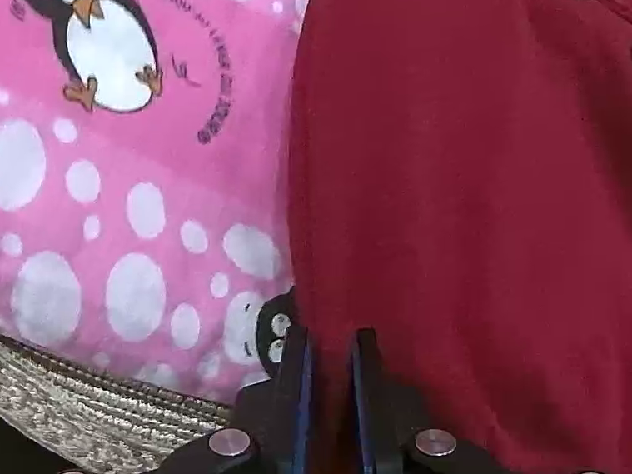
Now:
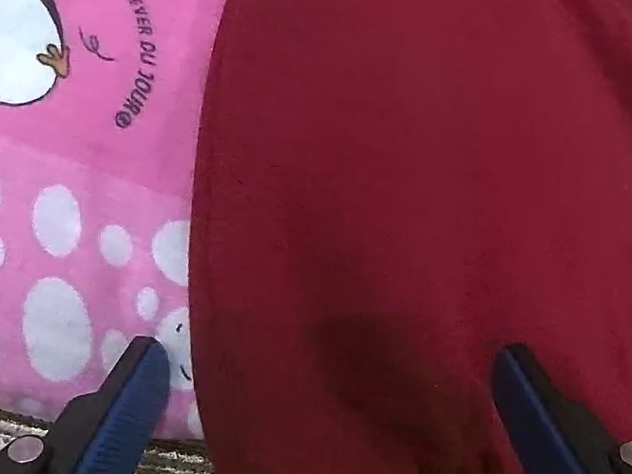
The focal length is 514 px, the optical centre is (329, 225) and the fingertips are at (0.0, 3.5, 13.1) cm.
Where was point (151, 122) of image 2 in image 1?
[226, 141]
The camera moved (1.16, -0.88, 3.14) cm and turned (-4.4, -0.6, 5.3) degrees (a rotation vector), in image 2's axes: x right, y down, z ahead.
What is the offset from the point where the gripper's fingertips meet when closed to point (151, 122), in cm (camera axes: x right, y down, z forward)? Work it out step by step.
Match in image 1: (226, 141)
Lens distortion: too large to triangulate
Estimated depth ≈ 12.3 cm
Right of the camera ≈ -4.5 cm
Down from the camera ≈ -2.6 cm
Offset = (right, down, depth) - fingertips = (-4.5, -2.6, 12.3) - (0.0, 3.5, 13.1) = (-4.5, -6.1, -0.8) cm
Would closing now pinch that exact spot? no
